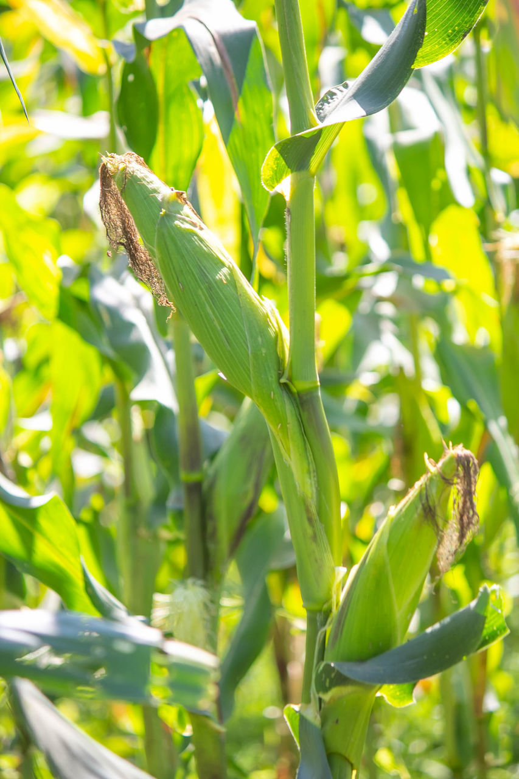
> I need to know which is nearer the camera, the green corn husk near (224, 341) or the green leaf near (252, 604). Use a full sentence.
Of the green corn husk near (224, 341) and the green leaf near (252, 604), nearest the camera position is the green corn husk.
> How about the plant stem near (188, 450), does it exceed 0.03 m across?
No.
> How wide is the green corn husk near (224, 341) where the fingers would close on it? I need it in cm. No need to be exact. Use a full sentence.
From the image, the width of the green corn husk near (224, 341) is estimated at 5 cm.
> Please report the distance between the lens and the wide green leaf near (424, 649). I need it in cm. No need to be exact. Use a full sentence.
The z-distance from the camera to the wide green leaf near (424, 649) is 62 cm.
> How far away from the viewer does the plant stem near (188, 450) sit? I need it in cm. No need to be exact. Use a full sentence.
Along the camera's viewing axis, the plant stem near (188, 450) is 82 cm out.
